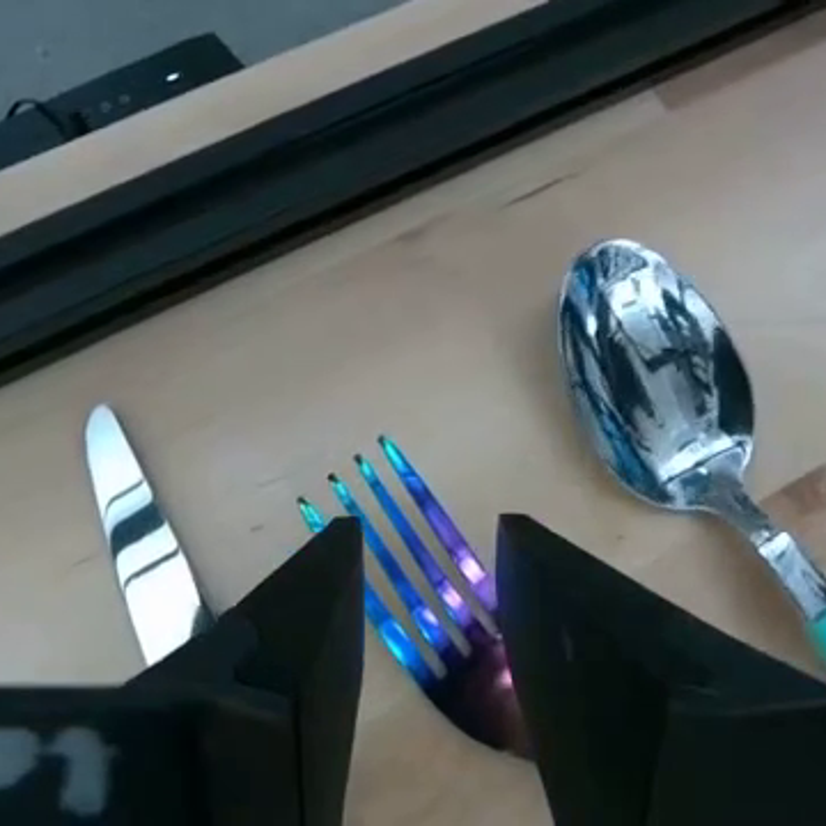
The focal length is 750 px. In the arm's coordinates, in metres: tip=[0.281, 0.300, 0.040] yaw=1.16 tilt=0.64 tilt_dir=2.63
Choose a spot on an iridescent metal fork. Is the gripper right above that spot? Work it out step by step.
Iridescent metal fork: at (430, 570)
Going straight down, the gripper lands at: (405, 573)
Error right in the picture ~ 0.004 m
Error up in the picture ~ 0.001 m
Picture right, in the arm's axes = (cos(yaw), sin(yaw)) = (cos(1.16), sin(1.16)) = (0.399, 0.917)
Picture up, in the arm's axes = (-sin(yaw), cos(yaw)) = (-0.917, 0.399)
Move = error right * picture right + error up * picture up = 0.004 * (0.399, 0.917) + 0.001 * (-0.917, 0.399) = (0.001, 0.004) m
Target = tip + move = (0.281, 0.300) + (0.001, 0.004) = (0.282, 0.304) m
Length of the move = sqrt(0.001**2 + 0.004**2) = 0.004 m
Lined up (within 0.02 m)? 0.004 < 0.02, so yes
